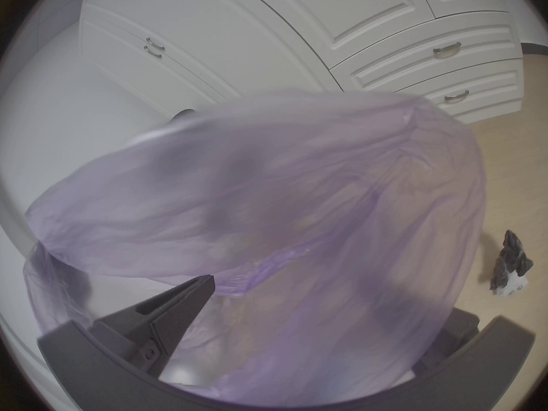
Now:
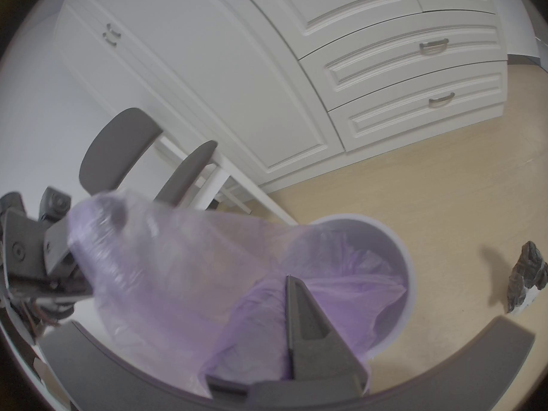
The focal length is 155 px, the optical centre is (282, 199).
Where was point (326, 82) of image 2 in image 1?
[353, 86]
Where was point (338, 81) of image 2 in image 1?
[363, 85]
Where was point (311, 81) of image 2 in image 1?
[340, 86]
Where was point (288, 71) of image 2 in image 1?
[321, 79]
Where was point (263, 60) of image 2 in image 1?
[299, 70]
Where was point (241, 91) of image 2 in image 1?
[282, 95]
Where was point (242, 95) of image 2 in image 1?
[284, 98]
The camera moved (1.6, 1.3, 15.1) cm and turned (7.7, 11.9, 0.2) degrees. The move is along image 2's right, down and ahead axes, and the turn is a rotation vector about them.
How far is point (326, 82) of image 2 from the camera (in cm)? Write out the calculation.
Same point in image 1: (353, 86)
Lens distortion: too large to triangulate
Depth by eye ≈ 37.8 cm
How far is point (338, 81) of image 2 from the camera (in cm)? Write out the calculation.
Same point in image 1: (363, 85)
Lens distortion: too large to triangulate
Depth by eye ≈ 37.0 cm
